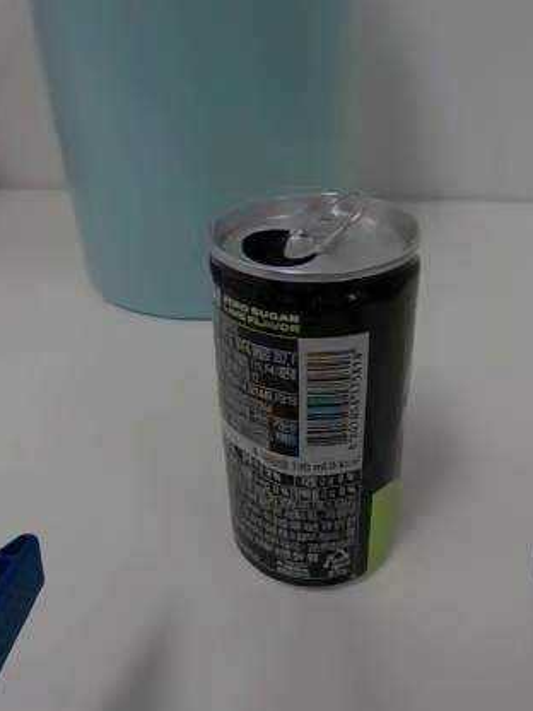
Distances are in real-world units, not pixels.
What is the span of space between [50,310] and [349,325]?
0.24 meters

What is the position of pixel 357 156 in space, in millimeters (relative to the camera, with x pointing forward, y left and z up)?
(472, -65, 140)

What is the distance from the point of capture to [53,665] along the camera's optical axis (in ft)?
0.59

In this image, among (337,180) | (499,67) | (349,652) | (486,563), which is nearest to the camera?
(349,652)

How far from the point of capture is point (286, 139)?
0.30m

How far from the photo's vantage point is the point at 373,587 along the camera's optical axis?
0.20m

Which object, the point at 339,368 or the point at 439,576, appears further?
the point at 439,576

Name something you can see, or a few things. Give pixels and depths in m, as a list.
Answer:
- aluminum can [315, 390]: 0.160 m

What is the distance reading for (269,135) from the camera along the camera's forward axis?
0.973ft

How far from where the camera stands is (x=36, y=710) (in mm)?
169

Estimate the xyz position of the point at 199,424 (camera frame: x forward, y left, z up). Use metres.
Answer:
(0.267, 0.026, -0.027)

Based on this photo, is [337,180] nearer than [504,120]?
Yes

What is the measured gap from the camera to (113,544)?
0.21 m

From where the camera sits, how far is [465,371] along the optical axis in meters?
0.29

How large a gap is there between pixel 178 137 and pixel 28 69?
0.25 m

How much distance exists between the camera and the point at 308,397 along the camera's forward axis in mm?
161

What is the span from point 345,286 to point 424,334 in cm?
18.3

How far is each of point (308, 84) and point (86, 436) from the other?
0.584 ft
